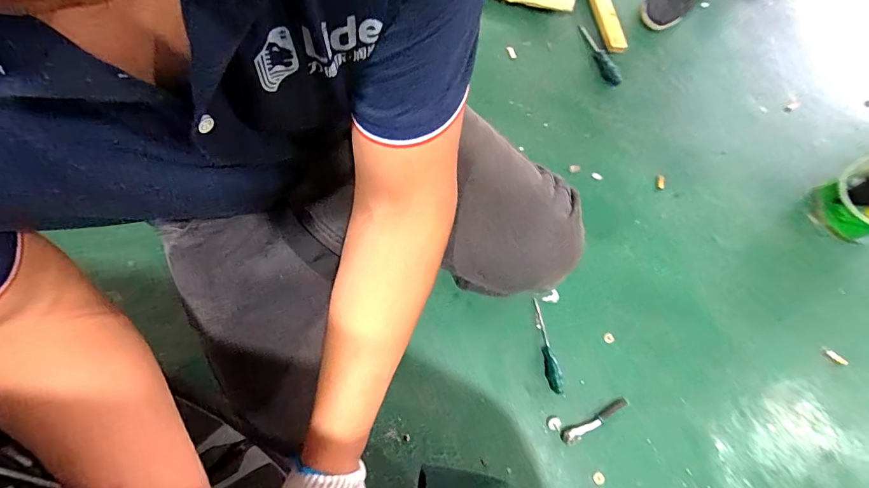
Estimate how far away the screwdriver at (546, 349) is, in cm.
81.6
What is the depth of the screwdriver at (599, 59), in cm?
100.8
